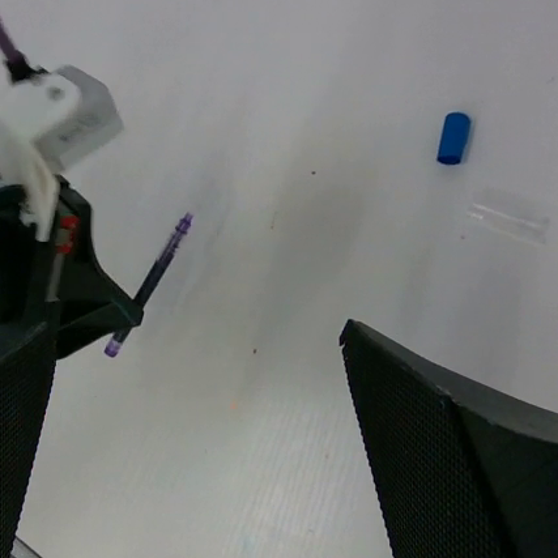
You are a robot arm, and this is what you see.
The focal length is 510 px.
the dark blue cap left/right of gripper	right
